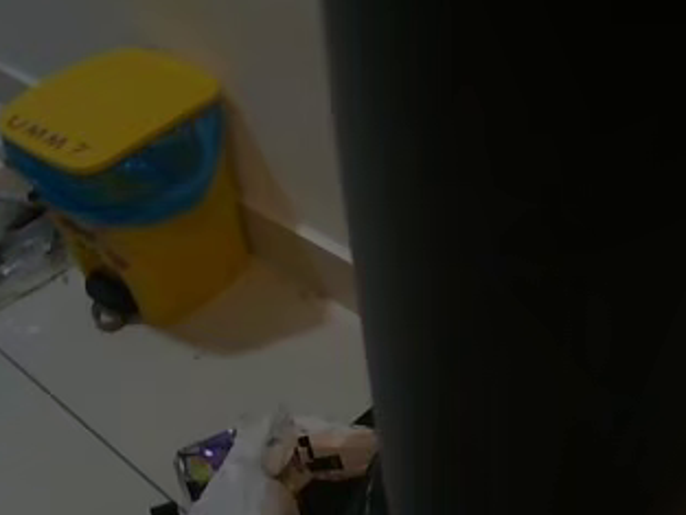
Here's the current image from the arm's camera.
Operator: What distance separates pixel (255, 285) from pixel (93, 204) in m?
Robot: 0.182 metres.
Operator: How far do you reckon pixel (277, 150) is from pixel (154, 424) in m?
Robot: 0.282 metres.
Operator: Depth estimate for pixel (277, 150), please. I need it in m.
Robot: 0.869 metres.
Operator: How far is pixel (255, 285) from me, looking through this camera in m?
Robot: 0.948 metres.
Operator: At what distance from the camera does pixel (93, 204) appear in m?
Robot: 0.855 metres.
